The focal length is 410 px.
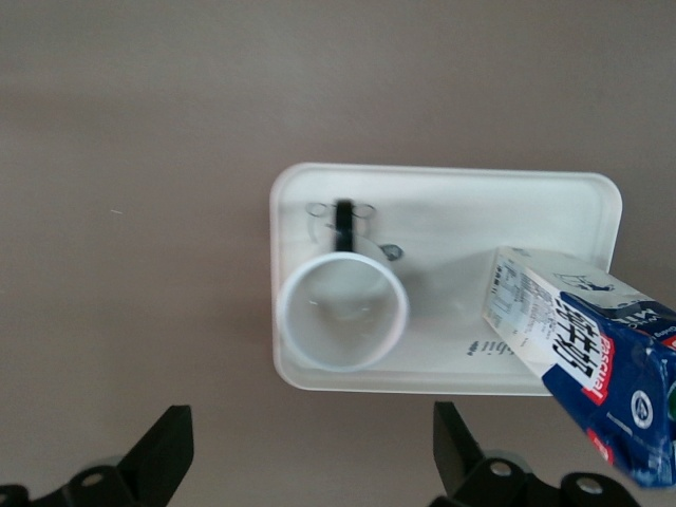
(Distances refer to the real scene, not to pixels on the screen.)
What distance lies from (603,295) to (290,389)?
0.954ft

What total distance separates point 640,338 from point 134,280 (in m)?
0.394

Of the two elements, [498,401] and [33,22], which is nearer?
[33,22]

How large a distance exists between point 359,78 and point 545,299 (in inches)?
8.92

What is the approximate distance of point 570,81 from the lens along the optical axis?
0.335m

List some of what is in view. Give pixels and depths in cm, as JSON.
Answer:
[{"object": "cup", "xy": [342, 313], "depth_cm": 38.9}]

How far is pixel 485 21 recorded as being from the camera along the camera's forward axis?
0.323 m

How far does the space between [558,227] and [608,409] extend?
7.27 inches

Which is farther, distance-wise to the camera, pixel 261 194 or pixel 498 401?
pixel 498 401

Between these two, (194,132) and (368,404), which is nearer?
(194,132)

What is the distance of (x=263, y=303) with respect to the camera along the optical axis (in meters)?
0.392

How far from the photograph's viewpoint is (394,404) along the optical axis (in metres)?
0.421

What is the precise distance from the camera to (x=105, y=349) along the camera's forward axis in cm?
40.6

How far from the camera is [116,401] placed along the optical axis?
42.2 cm

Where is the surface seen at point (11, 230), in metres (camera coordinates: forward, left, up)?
(0.373, 0.304, 0.025)

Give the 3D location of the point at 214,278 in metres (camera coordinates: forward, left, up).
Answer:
(0.385, 0.119, -0.019)

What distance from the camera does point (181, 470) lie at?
14.0cm

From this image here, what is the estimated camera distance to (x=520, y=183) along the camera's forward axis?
357 mm
